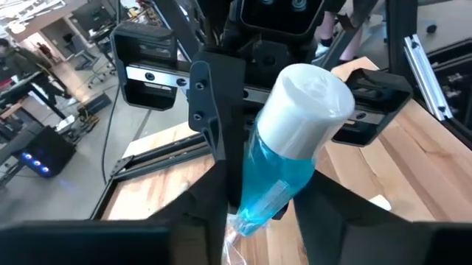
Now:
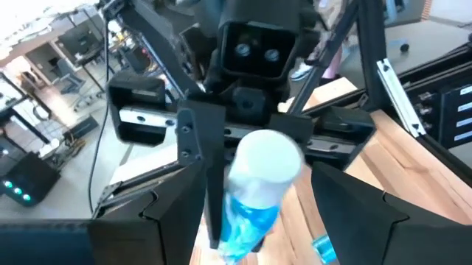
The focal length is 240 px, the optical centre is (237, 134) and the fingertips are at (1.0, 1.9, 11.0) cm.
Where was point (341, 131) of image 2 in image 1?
[369, 99]
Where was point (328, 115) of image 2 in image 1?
[357, 78]
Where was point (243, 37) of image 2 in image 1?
out of view
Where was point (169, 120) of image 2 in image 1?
[181, 79]
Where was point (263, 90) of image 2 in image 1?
[287, 45]
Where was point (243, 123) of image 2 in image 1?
[262, 85]
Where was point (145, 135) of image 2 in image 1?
[154, 98]
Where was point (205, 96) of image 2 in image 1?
[222, 50]
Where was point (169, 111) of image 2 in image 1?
[180, 70]
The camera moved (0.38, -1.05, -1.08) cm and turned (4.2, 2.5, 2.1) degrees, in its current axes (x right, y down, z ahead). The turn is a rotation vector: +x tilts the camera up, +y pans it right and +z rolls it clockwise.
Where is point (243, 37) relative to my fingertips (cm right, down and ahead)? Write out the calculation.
Match in image 1: out of view, so can't triangulate
Depth by eye ≈ 14.2 cm
Right of the camera = (x − centre x) × depth / focal length = (243 − 237) × 14.2 / 240 = 0.4 cm
Down from the camera = (y − centre y) × depth / focal length = (37 − 134) × 14.2 / 240 = -5.7 cm
Offset = (right, down, depth) − fingertips = (0.4, -5.7, 14.2) − (1.0, 1.9, 11.0) = (-0.6, -7.6, 3.2) cm
Would the fingertips close on that exact spot? no
